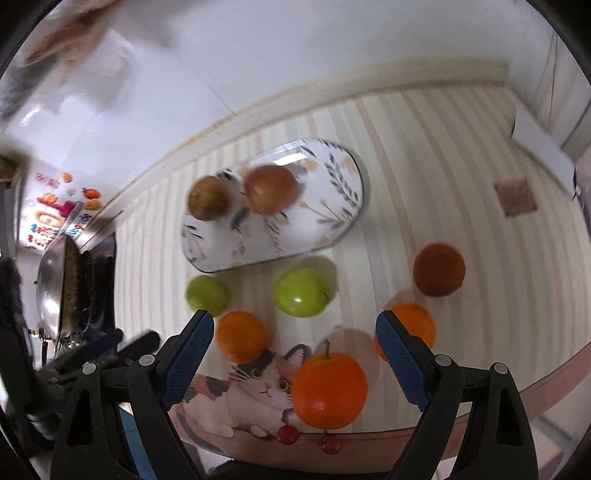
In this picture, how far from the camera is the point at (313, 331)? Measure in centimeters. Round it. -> 26
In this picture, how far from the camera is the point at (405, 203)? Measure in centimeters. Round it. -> 25
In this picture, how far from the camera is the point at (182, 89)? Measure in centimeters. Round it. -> 26
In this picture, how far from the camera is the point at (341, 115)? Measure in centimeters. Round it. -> 31
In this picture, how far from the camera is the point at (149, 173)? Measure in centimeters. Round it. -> 41
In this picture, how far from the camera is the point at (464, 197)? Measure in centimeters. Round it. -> 22
